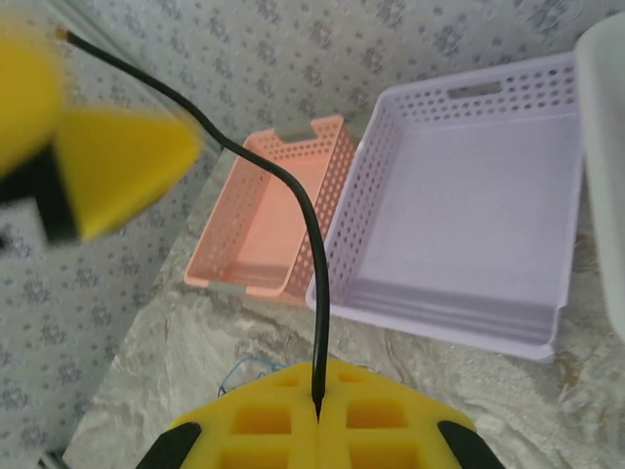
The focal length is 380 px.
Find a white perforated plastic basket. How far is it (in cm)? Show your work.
Pixel: (450, 239)
Opposite edges: (348, 179), (576, 210)
Apparent size = sqrt((576 - 348)**2 + (210 - 179)**2) = 230 px
Real size ~ 25.7 cm
Depth = focal length * real size / apparent size = 380 * 25.7 / 230 = 42.5 cm
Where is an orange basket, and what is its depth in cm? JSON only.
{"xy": [252, 249], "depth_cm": 66.2}
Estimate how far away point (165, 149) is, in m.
0.151
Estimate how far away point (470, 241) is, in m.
0.455
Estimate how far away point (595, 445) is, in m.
0.313
